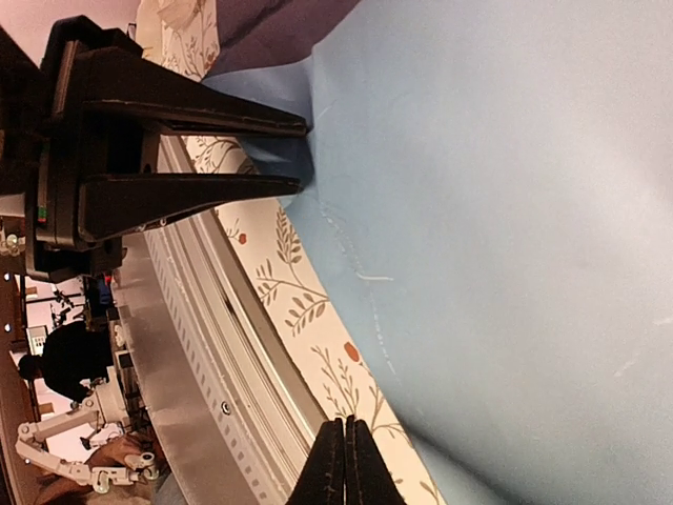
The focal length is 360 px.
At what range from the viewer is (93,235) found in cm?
9.9

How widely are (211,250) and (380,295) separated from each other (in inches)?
5.38

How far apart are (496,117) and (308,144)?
0.073 metres

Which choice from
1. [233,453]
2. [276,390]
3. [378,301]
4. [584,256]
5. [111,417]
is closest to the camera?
[584,256]

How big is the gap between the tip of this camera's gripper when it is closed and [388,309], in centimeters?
4.1

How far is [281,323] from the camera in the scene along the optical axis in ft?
0.535

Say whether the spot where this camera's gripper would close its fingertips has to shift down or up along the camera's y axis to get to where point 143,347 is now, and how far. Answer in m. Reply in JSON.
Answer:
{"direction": "down", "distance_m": 0.087}

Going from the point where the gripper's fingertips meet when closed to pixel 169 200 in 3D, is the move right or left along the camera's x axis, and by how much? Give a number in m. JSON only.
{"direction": "left", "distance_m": 0.057}

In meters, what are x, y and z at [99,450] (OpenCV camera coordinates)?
(-0.612, 0.512, 0.677)

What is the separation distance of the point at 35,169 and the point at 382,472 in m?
0.139

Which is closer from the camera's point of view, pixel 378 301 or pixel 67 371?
pixel 378 301

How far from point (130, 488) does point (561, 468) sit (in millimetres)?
947

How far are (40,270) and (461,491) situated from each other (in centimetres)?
16.2

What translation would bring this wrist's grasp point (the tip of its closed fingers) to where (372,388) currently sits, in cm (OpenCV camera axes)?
(1.1, -0.2, 3.0)

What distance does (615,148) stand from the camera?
0.059 m

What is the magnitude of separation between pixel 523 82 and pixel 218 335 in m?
0.221

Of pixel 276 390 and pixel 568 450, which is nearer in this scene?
pixel 568 450

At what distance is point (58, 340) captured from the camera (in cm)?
212.8

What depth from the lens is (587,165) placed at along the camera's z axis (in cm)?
6.4

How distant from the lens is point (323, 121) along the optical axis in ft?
0.407

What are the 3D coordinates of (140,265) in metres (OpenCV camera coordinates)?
(-0.237, 0.018, 0.385)

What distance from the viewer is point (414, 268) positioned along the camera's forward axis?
10.3cm

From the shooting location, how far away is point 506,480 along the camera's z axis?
8.1 cm

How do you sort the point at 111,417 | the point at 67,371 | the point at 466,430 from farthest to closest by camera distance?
the point at 67,371 > the point at 111,417 > the point at 466,430

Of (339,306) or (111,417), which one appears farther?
(111,417)

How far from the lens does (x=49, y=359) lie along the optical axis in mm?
1944

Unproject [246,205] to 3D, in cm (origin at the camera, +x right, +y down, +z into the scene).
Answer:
(-4.6, -2.3, 17.5)
